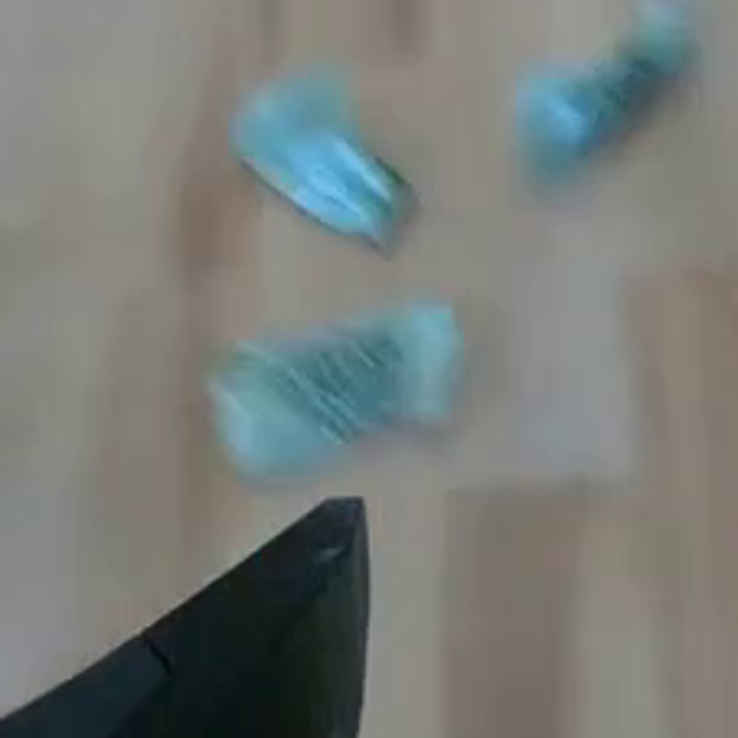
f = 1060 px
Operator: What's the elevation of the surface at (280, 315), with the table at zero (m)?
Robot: 0.000
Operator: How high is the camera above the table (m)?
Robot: 0.211
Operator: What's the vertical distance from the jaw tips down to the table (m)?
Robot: 0.105
